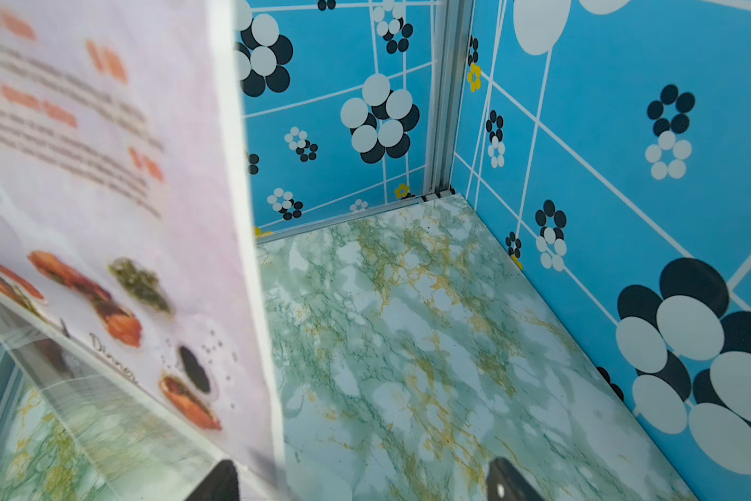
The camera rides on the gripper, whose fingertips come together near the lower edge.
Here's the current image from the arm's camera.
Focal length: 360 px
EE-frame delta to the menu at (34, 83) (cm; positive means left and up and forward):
[+5.7, +8.8, +0.7]
